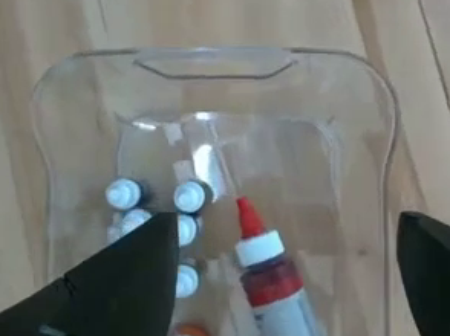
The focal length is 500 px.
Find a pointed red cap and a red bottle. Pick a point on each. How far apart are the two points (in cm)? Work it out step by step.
Pointed red cap: pixel (251, 226), depth: about 29.8 cm
Red bottle: pixel (273, 284), depth: about 28.4 cm
Gap across the image: about 3.4 cm
Depth gap = 29.8 - 28.4 = 1.4 cm
Total distance = sqrt(gap across the image^2 + depth gap^2) = sqrt(3.4^2 + 1.4^2) = 3.7 cm
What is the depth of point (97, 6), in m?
0.337
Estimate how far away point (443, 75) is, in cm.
32.9
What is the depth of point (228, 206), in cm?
32.4
